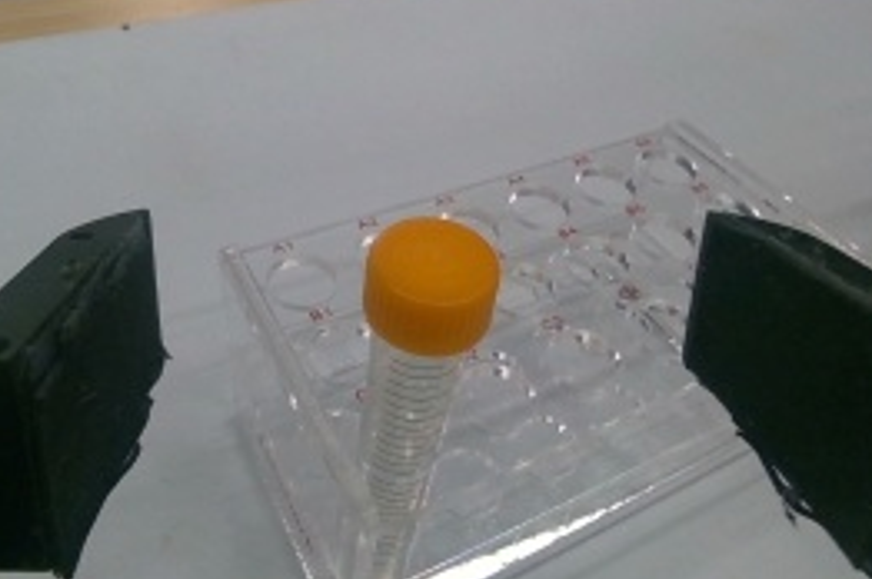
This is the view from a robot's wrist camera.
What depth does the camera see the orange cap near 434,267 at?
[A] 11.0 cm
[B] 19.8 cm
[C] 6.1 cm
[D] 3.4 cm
A
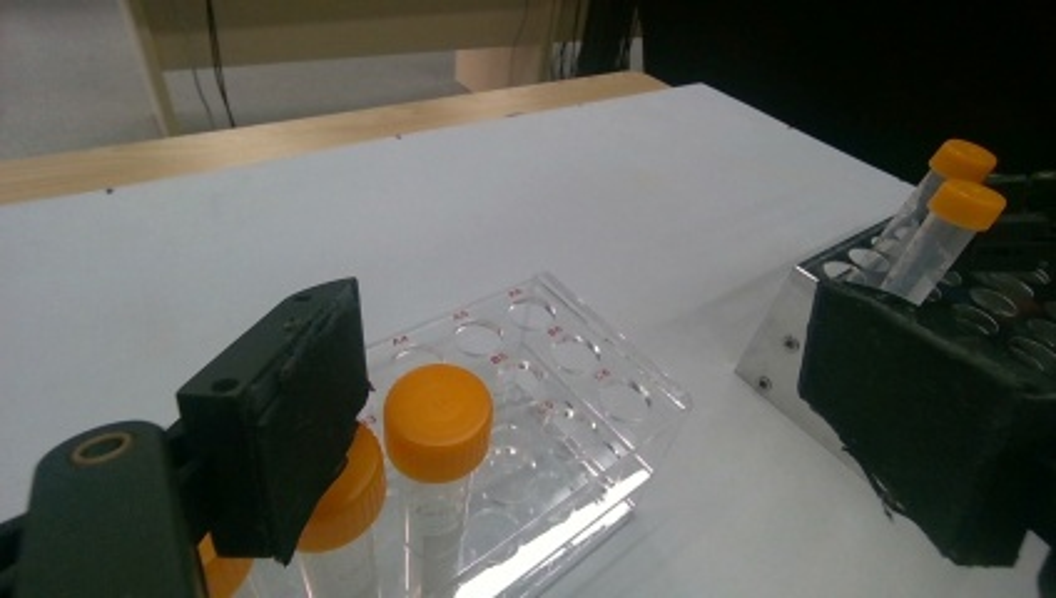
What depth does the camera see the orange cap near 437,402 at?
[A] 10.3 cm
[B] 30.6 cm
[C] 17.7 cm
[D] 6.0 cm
A
